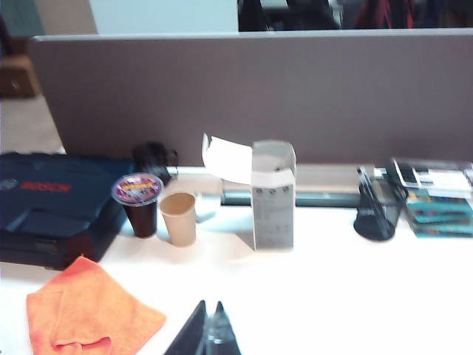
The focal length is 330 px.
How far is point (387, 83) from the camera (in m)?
0.724
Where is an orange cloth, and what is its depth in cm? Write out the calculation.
Position in the image: (89, 314)
Edge pixels: (26, 306), (149, 306)
Size in pixels = 149 - 26 = 123 px
Actual size ≈ 21.3 cm
Distance from the camera = focal length × actual size / size in pixels = 330 × 21.3 / 123 = 57.1 cm
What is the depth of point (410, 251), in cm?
65.7
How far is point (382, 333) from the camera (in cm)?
52.0
